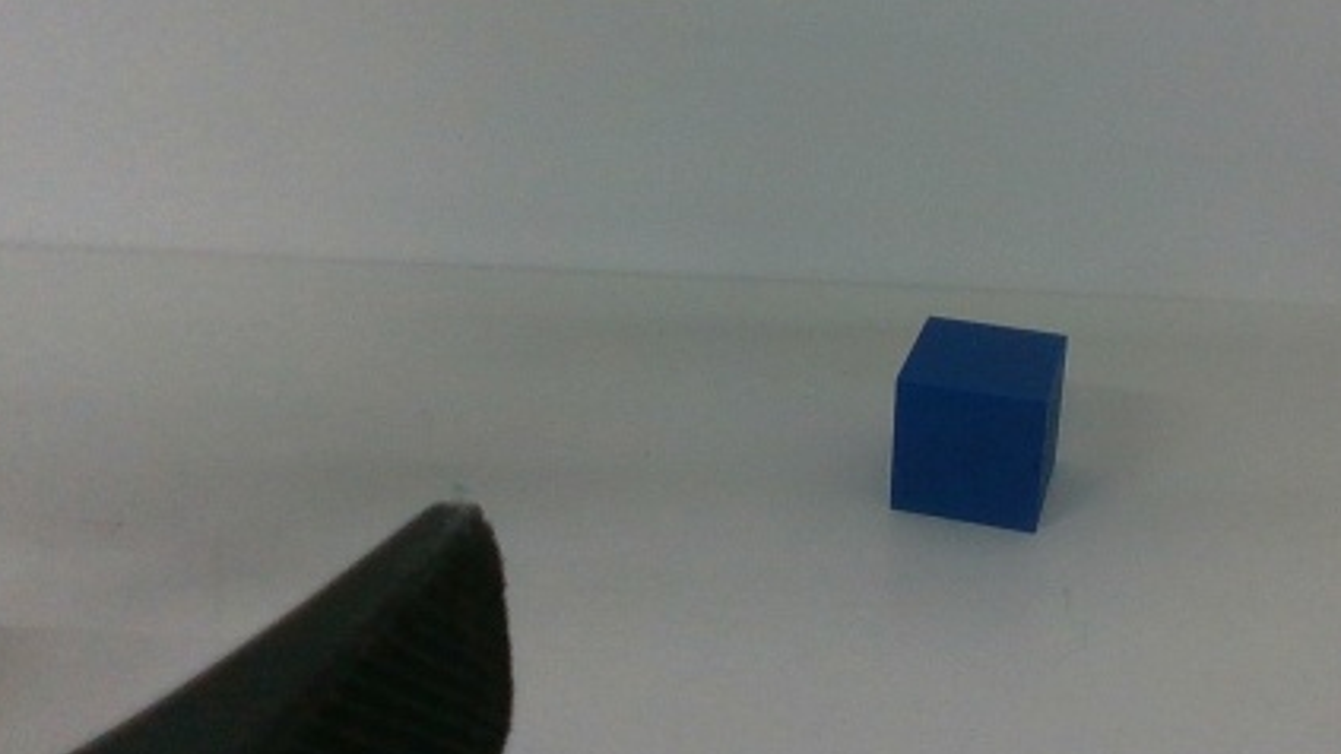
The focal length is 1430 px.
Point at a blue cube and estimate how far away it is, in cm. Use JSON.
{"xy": [984, 372], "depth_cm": 46.9}
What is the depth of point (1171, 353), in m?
0.604
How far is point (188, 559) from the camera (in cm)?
45.0
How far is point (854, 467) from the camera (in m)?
0.513
